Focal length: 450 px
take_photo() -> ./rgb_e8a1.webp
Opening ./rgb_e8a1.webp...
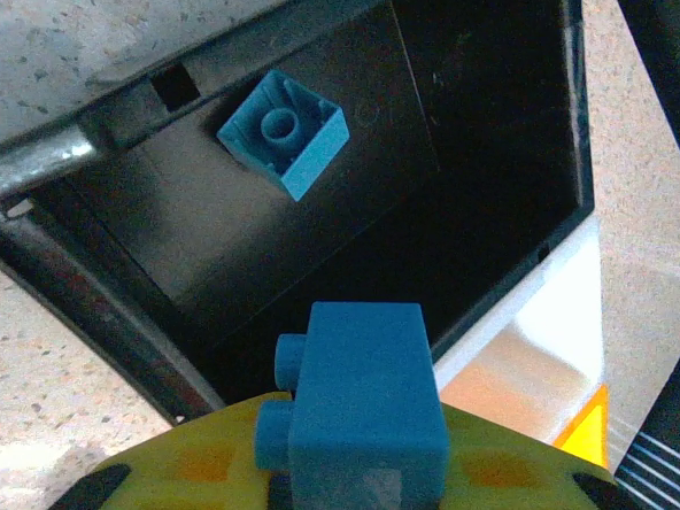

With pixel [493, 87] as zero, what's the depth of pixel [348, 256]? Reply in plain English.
The depth gap between pixel [493, 87] and the farther pixel [348, 256] is 3.4 cm.
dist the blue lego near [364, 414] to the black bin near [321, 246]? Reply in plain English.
distance from the blue lego near [364, 414] to the black bin near [321, 246] is roughly 14.6 cm
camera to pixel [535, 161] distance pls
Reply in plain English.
Pixel [535, 161] has a depth from the camera of 17.7 cm.
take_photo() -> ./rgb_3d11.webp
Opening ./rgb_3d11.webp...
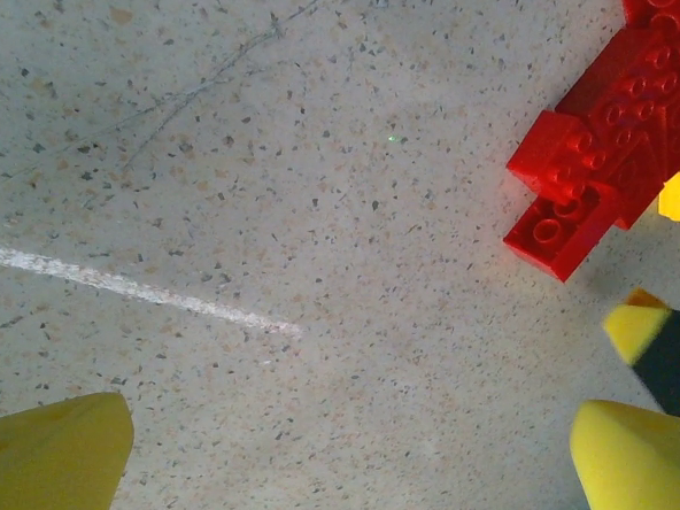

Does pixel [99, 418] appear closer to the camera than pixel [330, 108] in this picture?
yes
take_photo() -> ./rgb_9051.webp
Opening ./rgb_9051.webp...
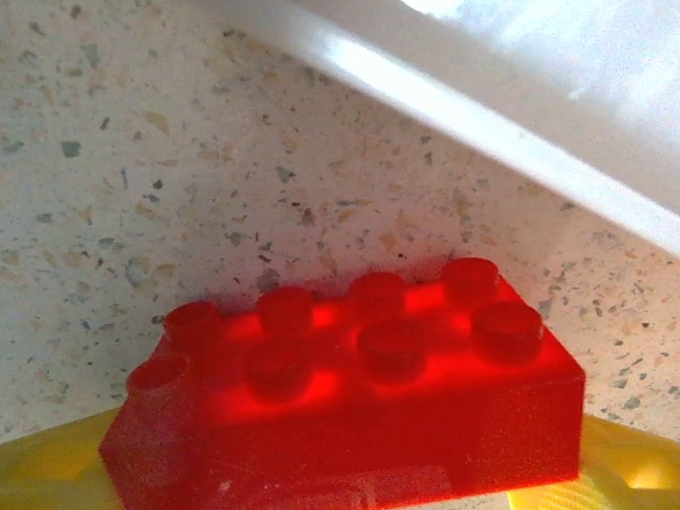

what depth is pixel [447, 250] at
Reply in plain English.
Along the camera's viewing axis, pixel [447, 250] is 8.2 cm out.
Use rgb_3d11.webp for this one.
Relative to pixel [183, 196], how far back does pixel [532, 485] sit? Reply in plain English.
Pixel [532, 485] is farther from the camera than pixel [183, 196] by 24.2 cm.
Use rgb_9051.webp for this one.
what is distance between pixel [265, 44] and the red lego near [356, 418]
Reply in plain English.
The direct distance between pixel [265, 44] and the red lego near [356, 418] works out to 5.5 cm.
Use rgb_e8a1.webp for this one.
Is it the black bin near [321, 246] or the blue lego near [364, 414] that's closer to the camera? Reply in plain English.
Comparing how far the black bin near [321, 246] and the blue lego near [364, 414] are from the camera, the nearer is the blue lego.
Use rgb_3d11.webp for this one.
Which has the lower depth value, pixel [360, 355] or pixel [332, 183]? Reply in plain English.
Of pixel [360, 355] and pixel [332, 183], the lower depth value goes to pixel [332, 183].
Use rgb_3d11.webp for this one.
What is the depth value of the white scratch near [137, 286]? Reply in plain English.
Relative to the camera, the white scratch near [137, 286] sits at a depth of 15.8 cm.
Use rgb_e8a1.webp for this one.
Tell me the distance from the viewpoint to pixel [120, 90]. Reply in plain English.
The camera sees pixel [120, 90] at a depth of 7.9 cm.
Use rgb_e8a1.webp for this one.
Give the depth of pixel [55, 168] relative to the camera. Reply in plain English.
The distance from the camera to pixel [55, 168] is 8.5 cm.
